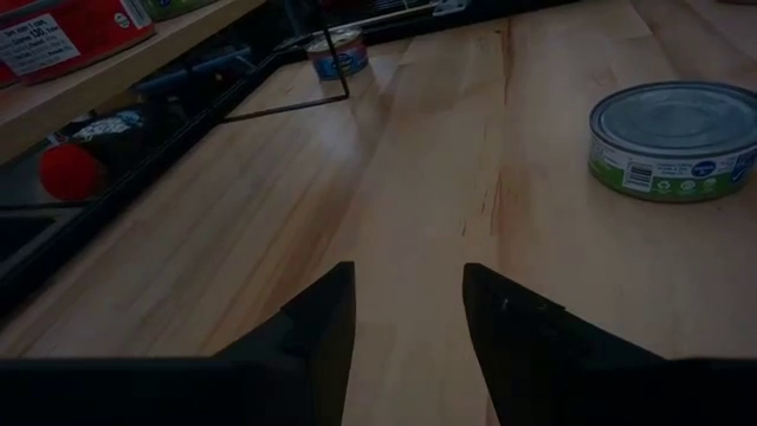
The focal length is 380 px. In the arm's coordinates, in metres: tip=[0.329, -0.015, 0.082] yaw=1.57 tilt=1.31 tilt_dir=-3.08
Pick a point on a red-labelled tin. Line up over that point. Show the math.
Red-labelled tin: pixel (62, 34)
Spot straight below the gripper: (454, 425)
Offset right in the image ≈ -0.165 m
Offset up in the image ≈ 0.142 m
Image right, in the arm's axes = (cos(yaw), sin(yaw)) = (cos(1.57), sin(1.57)) = (0.001, 1.000)
Image up, in the arm's axes = (-sin(yaw), cos(yaw)) = (-1.000, 0.001)
Move = offset right × image right + offset up × image up = -0.165 × (0.001, 1.000) + 0.142 × (-1.000, 0.001) = (-0.142, -0.165) m
Target = tip + move = (0.329, -0.015) + (-0.142, -0.165) = (0.187, -0.180) m
Distance to move = √((-0.142)² + (-0.165)²) = 0.218 m
Lined up before the move (within 0.02 m)? 0.218 ≥ 0.02, so no
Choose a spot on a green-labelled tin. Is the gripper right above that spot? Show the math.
Green-labelled tin: pixel (674, 129)
Spot straight below the gripper: (454, 425)
Offset right in the image ≈ 0.147 m
Offset up in the image ≈ 0.120 m
Image right, in the arm's axes = (cos(yaw), sin(yaw)) = (cos(1.57), sin(1.57)) = (0.001, 1.000)
Image up, in the arm's axes = (-sin(yaw), cos(yaw)) = (-1.000, 0.001)
Move = offset right × image right + offset up × image up = 0.147 × (0.001, 1.000) + 0.120 × (-1.000, 0.001) = (-0.120, 0.147) m
Target = tip + move = (0.329, -0.015) + (-0.120, 0.147) = (0.209, 0.132) m
Distance to move = √((-0.120)² + 0.147²) = 0.190 m
Lined up (within 0.02 m)? 0.190 ≥ 0.02, so no
